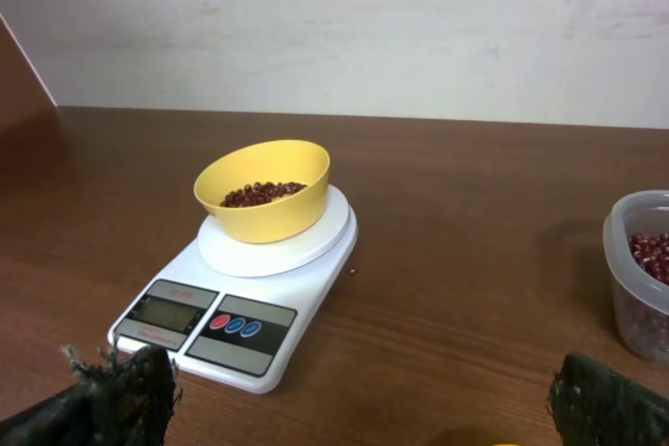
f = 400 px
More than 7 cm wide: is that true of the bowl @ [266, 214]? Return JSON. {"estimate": true}
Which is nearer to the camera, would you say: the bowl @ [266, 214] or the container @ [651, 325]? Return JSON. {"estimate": "container"}
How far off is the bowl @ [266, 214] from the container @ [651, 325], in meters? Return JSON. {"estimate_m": 0.266}
